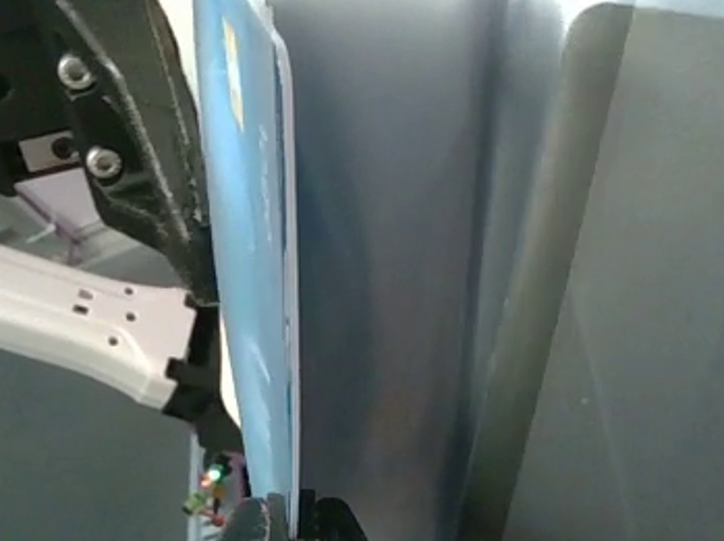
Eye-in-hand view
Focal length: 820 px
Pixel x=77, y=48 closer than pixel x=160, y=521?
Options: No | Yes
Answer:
Yes
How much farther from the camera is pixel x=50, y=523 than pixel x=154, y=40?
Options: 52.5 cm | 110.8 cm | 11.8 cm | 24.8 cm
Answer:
52.5 cm
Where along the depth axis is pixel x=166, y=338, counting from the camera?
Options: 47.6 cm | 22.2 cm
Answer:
47.6 cm
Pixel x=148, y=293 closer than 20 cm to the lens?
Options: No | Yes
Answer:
No
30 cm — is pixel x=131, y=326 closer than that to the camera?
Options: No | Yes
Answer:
No
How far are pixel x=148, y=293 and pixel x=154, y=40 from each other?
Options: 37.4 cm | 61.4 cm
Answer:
37.4 cm
